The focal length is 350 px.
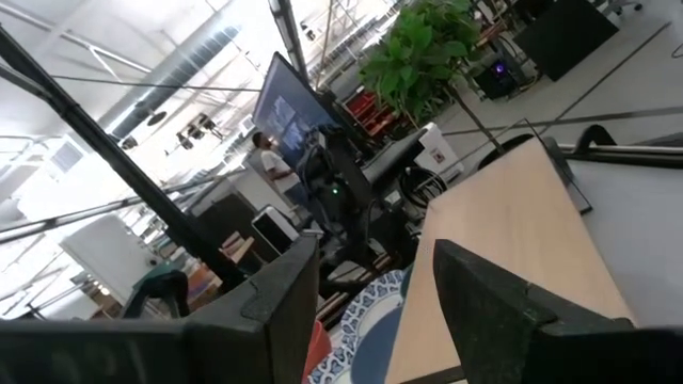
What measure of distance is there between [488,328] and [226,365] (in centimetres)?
5.4

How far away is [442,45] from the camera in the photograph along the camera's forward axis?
1.858ft

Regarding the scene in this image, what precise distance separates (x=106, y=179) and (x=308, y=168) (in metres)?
4.29

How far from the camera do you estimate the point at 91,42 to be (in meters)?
3.35

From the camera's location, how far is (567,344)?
0.165 ft

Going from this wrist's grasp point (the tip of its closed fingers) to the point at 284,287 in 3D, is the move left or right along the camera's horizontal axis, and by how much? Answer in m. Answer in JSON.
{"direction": "left", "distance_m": 0.024}

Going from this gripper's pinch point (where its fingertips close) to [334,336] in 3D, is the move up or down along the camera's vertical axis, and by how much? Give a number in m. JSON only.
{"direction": "down", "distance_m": 0.314}

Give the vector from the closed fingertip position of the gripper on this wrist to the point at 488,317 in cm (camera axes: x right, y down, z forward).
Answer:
(1.9, 0.7, -3.6)

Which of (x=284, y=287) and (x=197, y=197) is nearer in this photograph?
(x=284, y=287)

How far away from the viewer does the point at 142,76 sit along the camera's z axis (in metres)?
4.28

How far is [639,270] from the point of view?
1.399 ft

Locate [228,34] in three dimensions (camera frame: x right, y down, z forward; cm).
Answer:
(-147.3, -199.7, 428.1)

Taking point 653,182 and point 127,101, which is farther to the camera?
point 127,101

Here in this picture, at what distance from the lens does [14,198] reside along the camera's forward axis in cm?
362.7

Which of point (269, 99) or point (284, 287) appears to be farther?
point (269, 99)

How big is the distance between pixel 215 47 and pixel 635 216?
469.9 centimetres

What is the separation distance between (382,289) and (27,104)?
4.11 m

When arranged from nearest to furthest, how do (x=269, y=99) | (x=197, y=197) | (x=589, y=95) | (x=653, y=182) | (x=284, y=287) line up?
(x=284, y=287) < (x=653, y=182) < (x=269, y=99) < (x=589, y=95) < (x=197, y=197)

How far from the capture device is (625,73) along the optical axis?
2.96 metres

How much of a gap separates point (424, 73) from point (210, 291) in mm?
2203

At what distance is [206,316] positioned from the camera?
2.42 inches

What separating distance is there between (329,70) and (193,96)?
6.315 ft

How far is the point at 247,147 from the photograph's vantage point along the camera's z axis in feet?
16.32

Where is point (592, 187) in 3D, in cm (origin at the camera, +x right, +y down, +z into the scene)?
(45.0, -1.5, 62.9)

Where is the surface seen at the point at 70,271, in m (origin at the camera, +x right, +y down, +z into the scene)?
(-3.003, 0.828, 3.719)

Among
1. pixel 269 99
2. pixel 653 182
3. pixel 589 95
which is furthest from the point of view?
pixel 589 95

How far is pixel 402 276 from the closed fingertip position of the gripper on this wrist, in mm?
660
